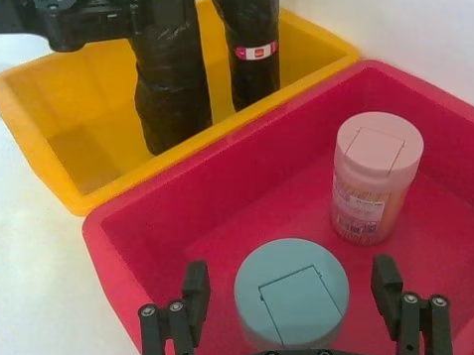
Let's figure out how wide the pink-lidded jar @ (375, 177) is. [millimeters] around 45mm
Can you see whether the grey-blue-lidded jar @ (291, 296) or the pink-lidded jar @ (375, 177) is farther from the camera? the pink-lidded jar
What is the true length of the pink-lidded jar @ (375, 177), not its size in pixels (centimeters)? around 8.9cm
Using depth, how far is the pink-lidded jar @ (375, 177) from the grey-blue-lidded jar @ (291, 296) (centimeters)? around 8.9cm
